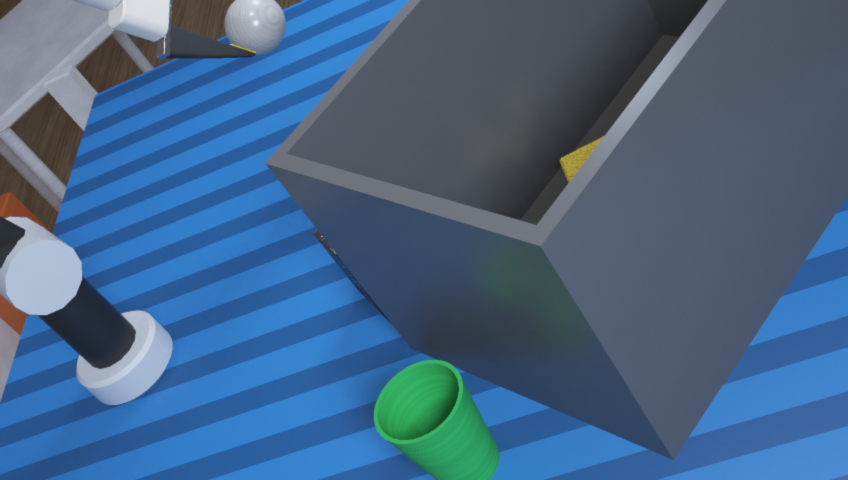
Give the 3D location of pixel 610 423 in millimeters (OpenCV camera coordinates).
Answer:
(125, 123, 827)

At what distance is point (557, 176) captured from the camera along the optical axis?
1041 mm

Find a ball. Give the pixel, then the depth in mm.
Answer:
(255,25), 1095 mm

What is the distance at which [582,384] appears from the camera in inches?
31.54

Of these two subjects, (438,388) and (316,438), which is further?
(316,438)

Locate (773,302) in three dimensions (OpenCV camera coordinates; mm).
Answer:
(240, 43, 847)

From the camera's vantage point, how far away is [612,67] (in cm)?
106.3

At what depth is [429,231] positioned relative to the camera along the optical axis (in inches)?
29.81

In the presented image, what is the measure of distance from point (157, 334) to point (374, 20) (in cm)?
45.1

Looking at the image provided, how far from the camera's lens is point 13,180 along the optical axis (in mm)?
3265

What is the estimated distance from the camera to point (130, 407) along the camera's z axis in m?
1.111

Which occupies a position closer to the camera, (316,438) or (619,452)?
(619,452)

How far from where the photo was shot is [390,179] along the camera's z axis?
0.919 m

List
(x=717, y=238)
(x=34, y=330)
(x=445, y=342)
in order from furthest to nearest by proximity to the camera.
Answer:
(x=34, y=330)
(x=445, y=342)
(x=717, y=238)

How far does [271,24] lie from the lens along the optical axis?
1101 millimetres

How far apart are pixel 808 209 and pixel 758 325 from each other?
8.8cm

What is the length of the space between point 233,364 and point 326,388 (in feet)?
0.384

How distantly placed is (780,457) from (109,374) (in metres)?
0.601
